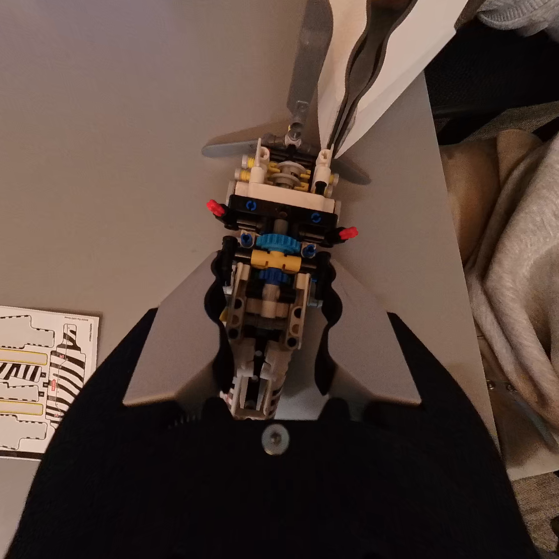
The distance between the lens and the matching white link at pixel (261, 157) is 5 inches.
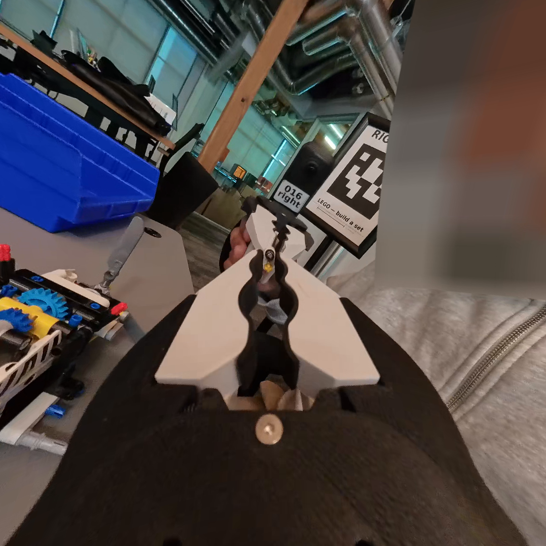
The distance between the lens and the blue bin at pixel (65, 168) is 9 inches.
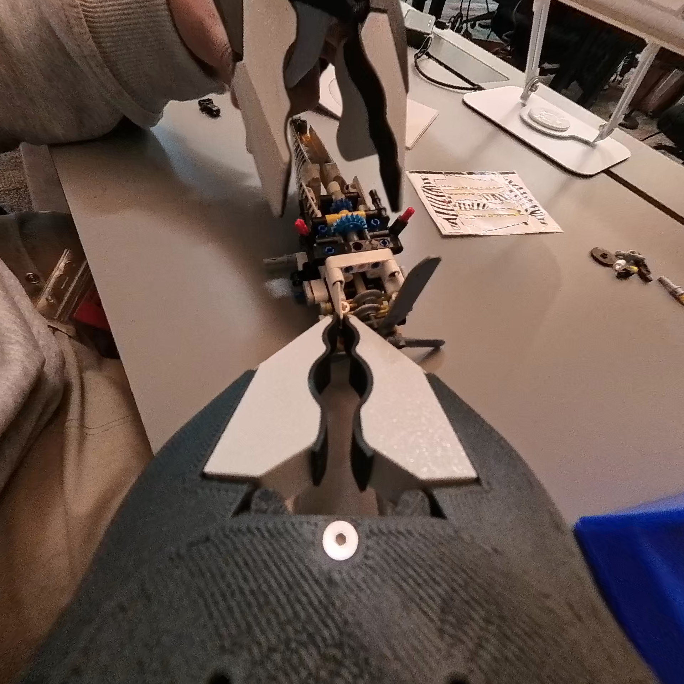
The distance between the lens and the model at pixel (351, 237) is 7 inches.
